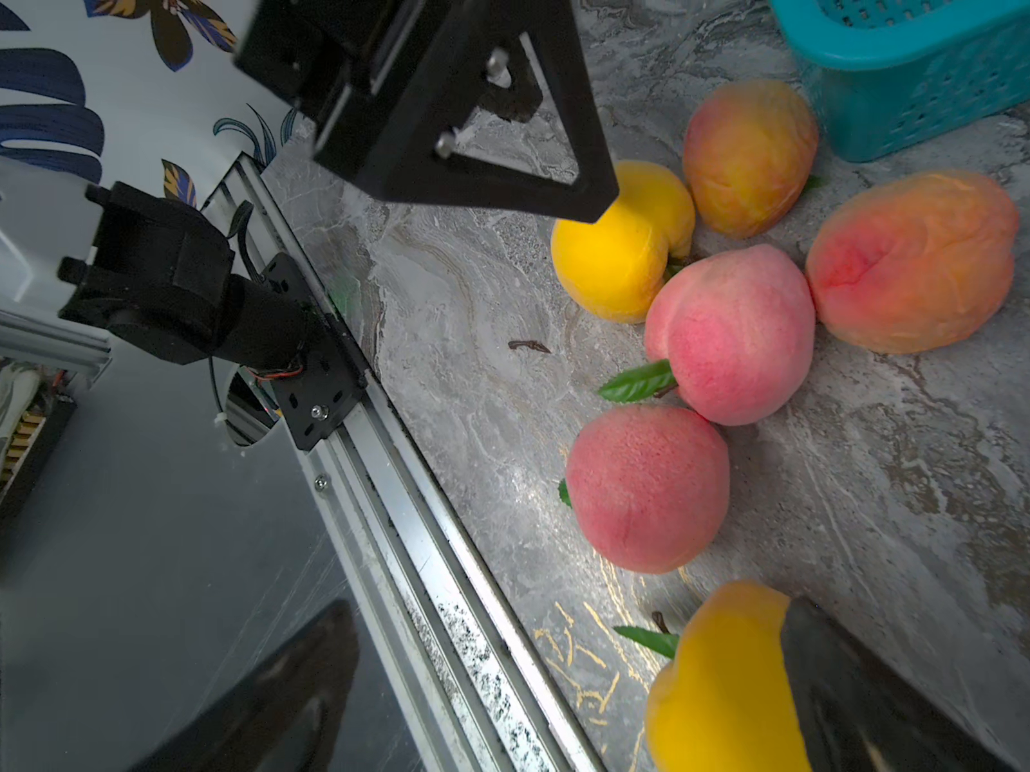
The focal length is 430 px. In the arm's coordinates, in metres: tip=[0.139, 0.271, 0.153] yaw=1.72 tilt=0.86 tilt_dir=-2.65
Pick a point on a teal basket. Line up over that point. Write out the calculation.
Teal basket: pixel (955, 73)
Spot straight below the gripper: (678, 576)
Gap right in the picture ≈ 0.136 m
Gap up in the picture ≈ 0.185 m
Picture right, in the arm's axes = (cos(yaw), sin(yaw)) = (cos(1.72), sin(1.72)) = (-0.149, 0.989)
Picture up, in the arm's axes = (-sin(yaw), cos(yaw)) = (-0.989, -0.149)
Move = gap right × picture right + gap up × picture up = 0.136 × (-0.149, 0.989) + 0.185 × (-0.989, -0.149) = (-0.203, 0.107) m
New position = tip + move = (0.139, 0.271) + (-0.203, 0.107) = (-0.064, 0.378) m
Length of the move = √((-0.203)² + 0.107²) = 0.229 m
Lined up before the move (within 0.02 m)? 0.229 ≥ 0.02, so no
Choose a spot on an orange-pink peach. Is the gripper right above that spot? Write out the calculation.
Orange-pink peach: pixel (651, 457)
Spot straight below the gripper: (678, 576)
Gap right in the picture ≈ 0.002 m
Gap up in the picture ≈ 0.046 m
Picture right, in the arm's axes = (cos(yaw), sin(yaw)) = (cos(1.72), sin(1.72)) = (-0.149, 0.989)
Picture up, in the arm's axes = (-sin(yaw), cos(yaw)) = (-0.989, -0.149)
Move = gap right × picture right + gap up × picture up = 0.002 × (-0.149, 0.989) + 0.046 × (-0.989, -0.149) = (-0.046, -0.005) m
New position = tip + move = (0.139, 0.271) + (-0.046, -0.005) = (0.093, 0.266) m
Length of the move = √((-0.046)² + (-0.005)²) = 0.046 m
Lined up (within 0.02 m)? 0.046 ≥ 0.02, so no
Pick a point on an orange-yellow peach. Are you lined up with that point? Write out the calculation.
Orange-yellow peach: pixel (912, 250)
Spot straight below the gripper: (678, 576)
Gap right in the picture ≈ 0.105 m
Gap up in the picture ≈ 0.112 m
Picture right, in the arm's axes = (cos(yaw), sin(yaw)) = (cos(1.72), sin(1.72)) = (-0.149, 0.989)
Picture up, in the arm's axes = (-sin(yaw), cos(yaw)) = (-0.989, -0.149)
Move = gap right × picture right + gap up × picture up = 0.105 × (-0.149, 0.989) + 0.112 × (-0.989, -0.149) = (-0.126, 0.087) m
New position = tip + move = (0.139, 0.271) + (-0.126, 0.087) = (0.013, 0.358) m
Length of the move = √((-0.126)² + 0.087²) = 0.153 m
Lined up (within 0.02 m)? 0.153 ≥ 0.02, so no
